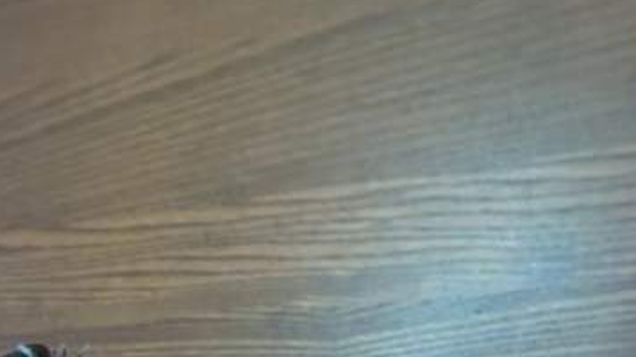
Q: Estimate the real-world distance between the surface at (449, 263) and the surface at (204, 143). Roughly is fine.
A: approx. 19 centimeters
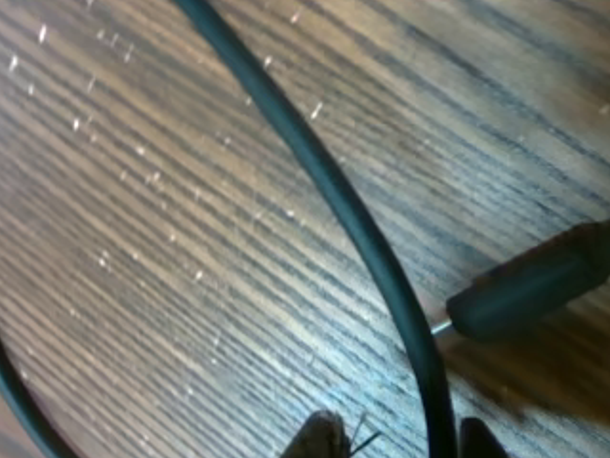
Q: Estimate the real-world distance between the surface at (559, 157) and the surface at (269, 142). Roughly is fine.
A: approx. 5 centimeters
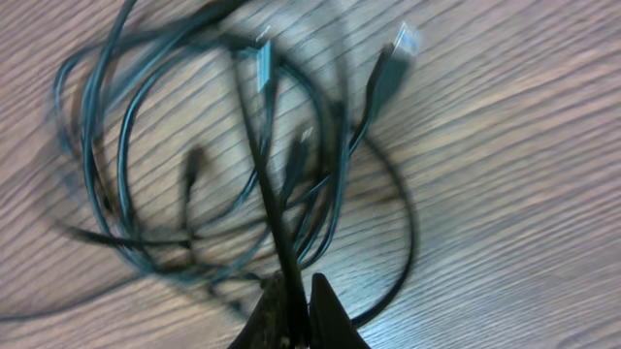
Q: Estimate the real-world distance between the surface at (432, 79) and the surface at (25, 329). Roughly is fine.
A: approx. 33 centimeters
